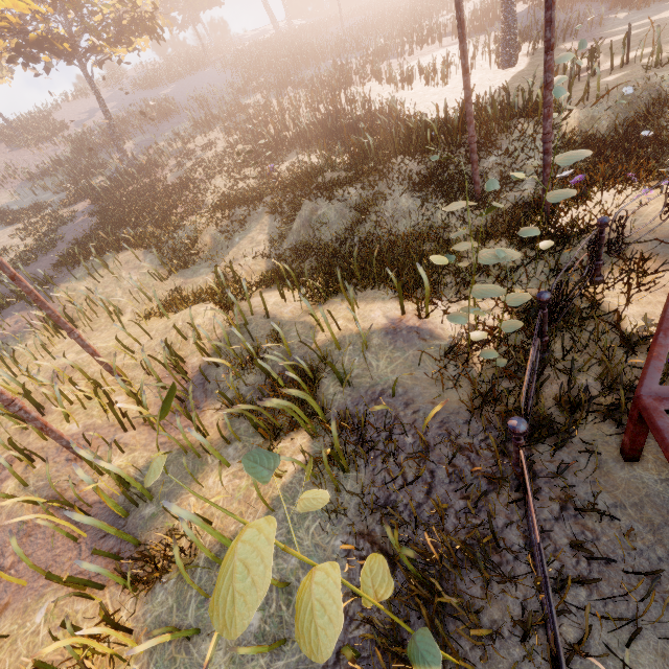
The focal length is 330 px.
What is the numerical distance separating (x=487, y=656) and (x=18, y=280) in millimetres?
8593

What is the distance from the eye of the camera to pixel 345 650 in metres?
2.66

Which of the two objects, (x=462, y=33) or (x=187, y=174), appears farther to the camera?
(x=187, y=174)

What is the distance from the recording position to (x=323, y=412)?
5.07 metres

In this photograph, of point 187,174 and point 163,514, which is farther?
point 187,174

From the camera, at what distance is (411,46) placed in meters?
23.7

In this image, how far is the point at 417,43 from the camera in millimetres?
25484

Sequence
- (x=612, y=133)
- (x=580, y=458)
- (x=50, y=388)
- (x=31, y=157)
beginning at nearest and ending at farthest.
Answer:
(x=580, y=458) → (x=50, y=388) → (x=612, y=133) → (x=31, y=157)

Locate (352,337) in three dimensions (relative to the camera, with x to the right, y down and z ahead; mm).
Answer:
(352, 50, 6434)

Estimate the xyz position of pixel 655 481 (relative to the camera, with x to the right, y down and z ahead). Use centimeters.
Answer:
(300, 137, 312)

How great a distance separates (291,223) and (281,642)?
10941mm

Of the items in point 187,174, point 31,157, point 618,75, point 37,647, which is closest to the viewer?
point 37,647

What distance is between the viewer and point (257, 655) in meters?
3.39

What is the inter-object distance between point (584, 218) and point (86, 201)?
25276 millimetres

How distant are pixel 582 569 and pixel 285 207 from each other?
12431mm

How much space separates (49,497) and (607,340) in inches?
354

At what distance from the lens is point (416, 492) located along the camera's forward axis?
12.6ft

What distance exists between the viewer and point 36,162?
28.2 m

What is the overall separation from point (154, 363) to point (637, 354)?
909 centimetres

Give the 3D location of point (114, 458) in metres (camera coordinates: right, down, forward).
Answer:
(-3.96, 2.23, 6.02)

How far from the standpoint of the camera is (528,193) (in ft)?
27.1

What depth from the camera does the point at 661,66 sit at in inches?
381

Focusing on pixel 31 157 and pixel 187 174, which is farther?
pixel 31 157
